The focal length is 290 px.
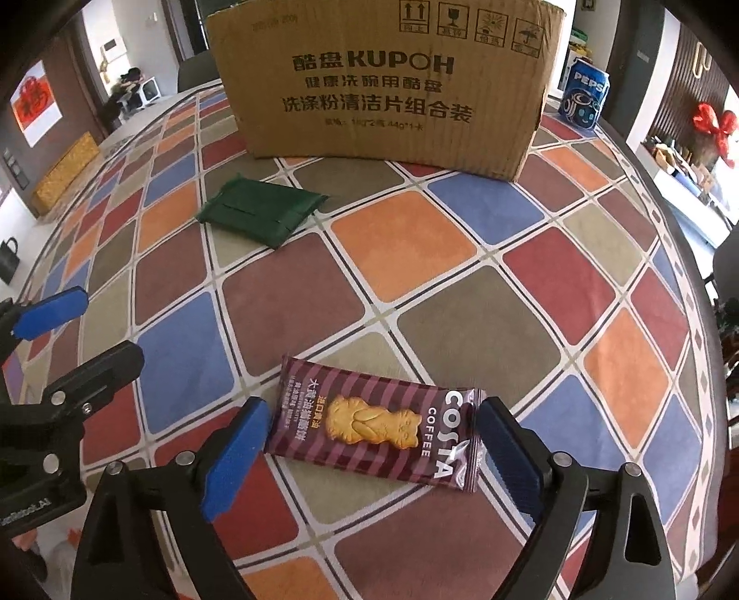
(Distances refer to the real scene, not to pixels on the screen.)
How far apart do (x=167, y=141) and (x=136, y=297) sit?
1.061 feet

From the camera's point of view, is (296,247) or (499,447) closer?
(499,447)

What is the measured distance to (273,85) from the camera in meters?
0.14

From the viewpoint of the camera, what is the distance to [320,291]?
148 mm

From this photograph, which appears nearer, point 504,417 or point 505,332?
point 504,417

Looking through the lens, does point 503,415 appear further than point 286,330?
No

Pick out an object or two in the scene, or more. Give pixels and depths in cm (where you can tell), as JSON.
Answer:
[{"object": "dark green snack packet", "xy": [263, 210], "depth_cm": 16.7}, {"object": "cardboard box", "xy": [383, 85], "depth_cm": 13.8}, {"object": "blue Pepsi can", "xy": [583, 94]}]

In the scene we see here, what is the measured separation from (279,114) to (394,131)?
0.09m

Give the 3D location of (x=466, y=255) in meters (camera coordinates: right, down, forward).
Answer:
(0.053, -0.036, 0.155)

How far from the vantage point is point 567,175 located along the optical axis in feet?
0.65

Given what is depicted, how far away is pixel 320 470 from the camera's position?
108 mm

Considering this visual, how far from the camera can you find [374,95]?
146mm

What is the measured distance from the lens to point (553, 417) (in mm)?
112

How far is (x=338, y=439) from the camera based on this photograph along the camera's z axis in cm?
10.6

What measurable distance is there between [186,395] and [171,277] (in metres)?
0.09

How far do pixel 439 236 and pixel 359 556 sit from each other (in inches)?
6.75

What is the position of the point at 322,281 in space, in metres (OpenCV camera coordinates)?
(-0.027, -0.019, 0.151)

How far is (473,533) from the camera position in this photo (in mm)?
90
